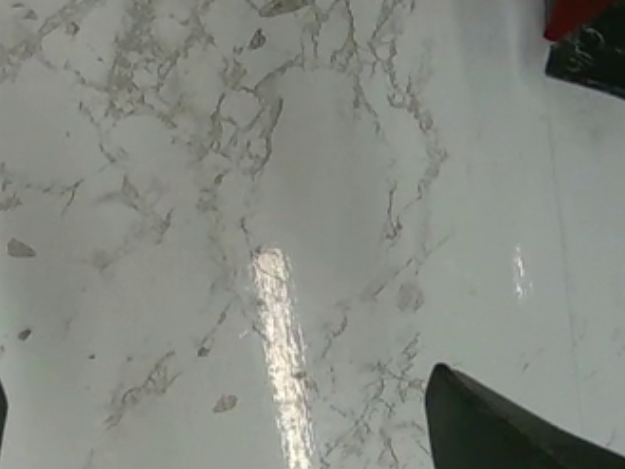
Q1. What's the camera's distance to the point at (168, 382)?
A. 80.2 centimetres B. 29.7 centimetres C. 48.8 centimetres D. 18.1 centimetres
A1. B

Q2. Between the point at (432, 232) and the point at (168, 382), how far is it?
A. 28.1 centimetres B. 13.2 centimetres
A2. B

Q3. Estimate the true distance between the point at (75, 166) and the point at (413, 171).
A. 14.3 centimetres B. 7.0 centimetres C. 3.4 centimetres
A3. A

Q4. How far off is the point at (166, 356) from whoever took this picture?
A. 58.9 centimetres B. 29.7 centimetres
A4. B

